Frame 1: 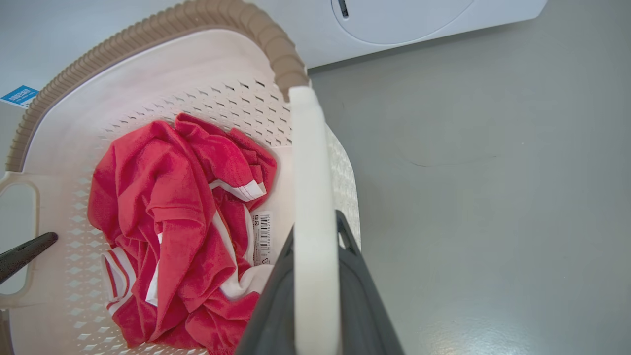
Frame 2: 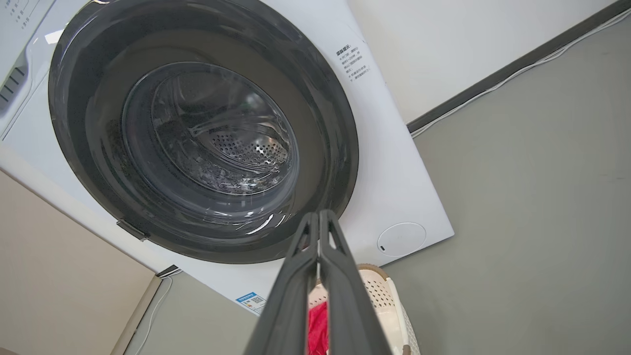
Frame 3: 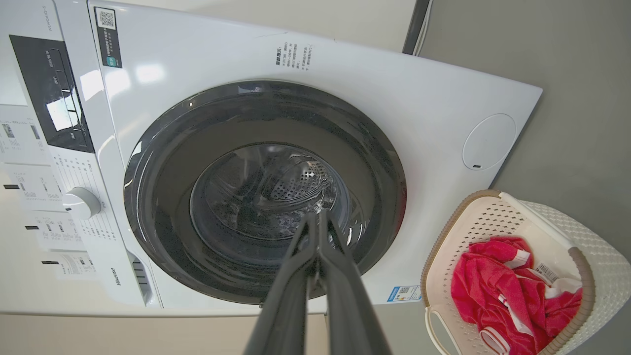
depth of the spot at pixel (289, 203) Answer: 0.492 metres
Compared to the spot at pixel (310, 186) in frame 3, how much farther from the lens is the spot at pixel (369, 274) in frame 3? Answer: 0.122 metres
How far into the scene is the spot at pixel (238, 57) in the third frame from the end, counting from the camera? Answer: 0.129 metres
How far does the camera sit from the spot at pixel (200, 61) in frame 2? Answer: 0.310 metres
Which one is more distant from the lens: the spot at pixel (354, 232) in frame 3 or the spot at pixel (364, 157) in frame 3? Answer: the spot at pixel (354, 232) in frame 3
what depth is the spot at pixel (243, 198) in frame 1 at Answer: 0.208 metres
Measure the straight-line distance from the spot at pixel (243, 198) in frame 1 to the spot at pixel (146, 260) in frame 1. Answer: 0.094 metres
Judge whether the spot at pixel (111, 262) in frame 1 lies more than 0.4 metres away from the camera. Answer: no
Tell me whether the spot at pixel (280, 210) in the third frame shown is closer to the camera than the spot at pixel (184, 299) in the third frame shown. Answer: yes
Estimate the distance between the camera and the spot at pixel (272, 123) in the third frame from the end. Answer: 0.187 metres
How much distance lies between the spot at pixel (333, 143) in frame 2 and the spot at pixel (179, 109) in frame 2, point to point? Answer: 0.258 metres
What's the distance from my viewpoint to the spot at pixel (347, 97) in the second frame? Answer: 0.366 metres
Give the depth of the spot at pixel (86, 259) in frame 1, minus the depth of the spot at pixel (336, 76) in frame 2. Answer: -0.133 metres
